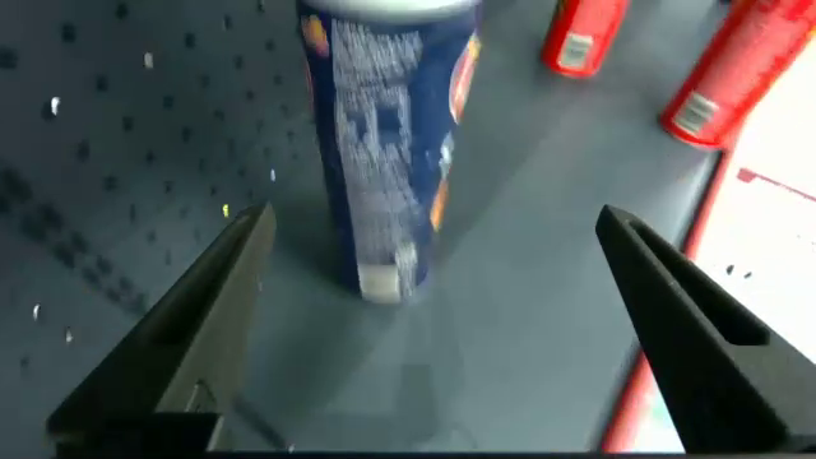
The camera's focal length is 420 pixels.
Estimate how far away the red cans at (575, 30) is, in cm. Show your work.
True size ≈ 6.3 cm
Opposite edges: (552, 23), (611, 43)
Size in pixels = √((611 - 552)² + (43 - 23)²) = 62 px
Depth = focal length × true size / size in pixels = 420 × 6.3 / 62 = 42.7 cm
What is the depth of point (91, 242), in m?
0.242
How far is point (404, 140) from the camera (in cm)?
17.8
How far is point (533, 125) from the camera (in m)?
0.427
